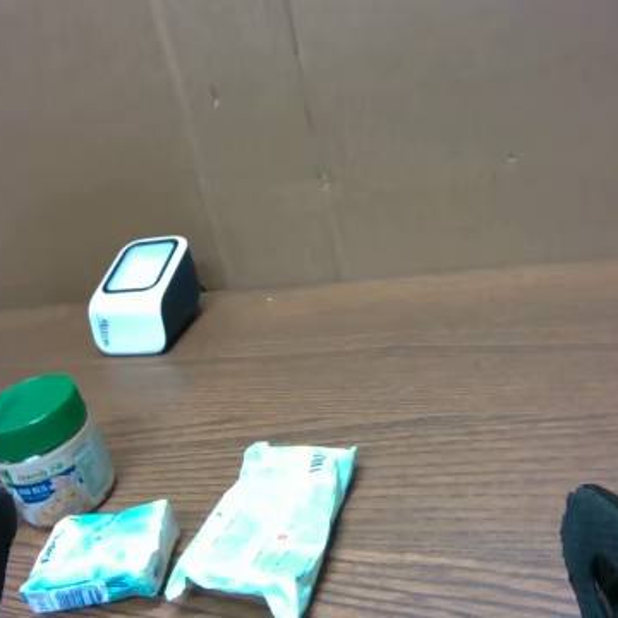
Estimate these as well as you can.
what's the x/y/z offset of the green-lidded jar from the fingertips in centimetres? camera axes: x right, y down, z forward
[-16.3, 4.0, 24.9]
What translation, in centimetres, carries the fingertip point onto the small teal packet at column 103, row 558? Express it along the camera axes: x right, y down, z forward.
[-10.6, 10.2, 20.6]
